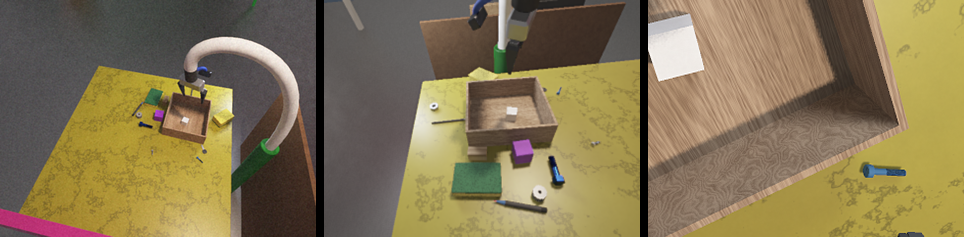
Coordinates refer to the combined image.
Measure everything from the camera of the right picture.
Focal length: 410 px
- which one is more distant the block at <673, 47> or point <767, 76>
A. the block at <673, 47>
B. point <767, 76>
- B.
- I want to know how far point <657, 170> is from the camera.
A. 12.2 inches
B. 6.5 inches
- A.
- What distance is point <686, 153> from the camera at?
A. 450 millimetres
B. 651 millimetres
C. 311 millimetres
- C.
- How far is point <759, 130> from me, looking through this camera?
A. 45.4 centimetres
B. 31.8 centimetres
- B.
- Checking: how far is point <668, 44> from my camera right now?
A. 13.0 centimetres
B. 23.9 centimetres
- B.
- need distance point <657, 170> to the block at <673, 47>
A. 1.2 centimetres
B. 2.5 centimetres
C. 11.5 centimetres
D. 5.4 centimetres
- C.
